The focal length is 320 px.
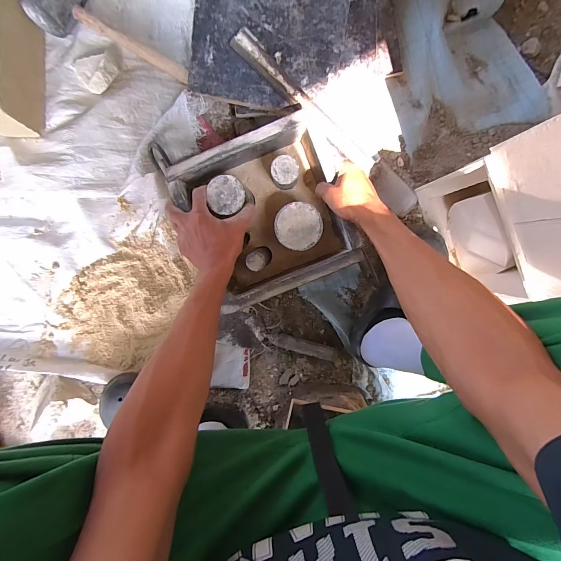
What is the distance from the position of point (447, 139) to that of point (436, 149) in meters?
0.03

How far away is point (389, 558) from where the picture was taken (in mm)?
216

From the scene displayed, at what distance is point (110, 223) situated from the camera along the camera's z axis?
1.932 ft

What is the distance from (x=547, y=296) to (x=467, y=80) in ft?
1.44

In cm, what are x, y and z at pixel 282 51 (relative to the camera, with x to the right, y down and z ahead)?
(0.3, -37.6, 52.8)

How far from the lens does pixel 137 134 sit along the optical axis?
583 millimetres

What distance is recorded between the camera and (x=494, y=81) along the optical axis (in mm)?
595

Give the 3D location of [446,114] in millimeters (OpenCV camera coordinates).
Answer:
(310, -310, 601)

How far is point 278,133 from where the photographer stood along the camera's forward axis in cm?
46.7

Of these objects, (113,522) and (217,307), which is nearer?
(113,522)

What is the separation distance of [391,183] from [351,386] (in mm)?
399

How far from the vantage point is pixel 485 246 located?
499 mm

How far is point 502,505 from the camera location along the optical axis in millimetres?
266

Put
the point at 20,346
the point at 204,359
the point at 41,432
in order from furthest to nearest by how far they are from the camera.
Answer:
1. the point at 20,346
2. the point at 41,432
3. the point at 204,359

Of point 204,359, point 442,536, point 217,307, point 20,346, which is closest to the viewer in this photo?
point 442,536

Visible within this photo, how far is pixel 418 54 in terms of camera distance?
0.57 m

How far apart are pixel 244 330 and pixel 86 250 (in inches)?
12.75

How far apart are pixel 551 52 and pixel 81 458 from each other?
0.93 metres

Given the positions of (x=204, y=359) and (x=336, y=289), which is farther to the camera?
(x=336, y=289)

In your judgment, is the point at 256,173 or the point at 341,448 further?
the point at 256,173

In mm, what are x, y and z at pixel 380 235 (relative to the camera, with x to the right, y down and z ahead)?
(125, -56, 401)

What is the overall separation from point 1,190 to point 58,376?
345 millimetres

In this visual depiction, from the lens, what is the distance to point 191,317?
1.194 feet
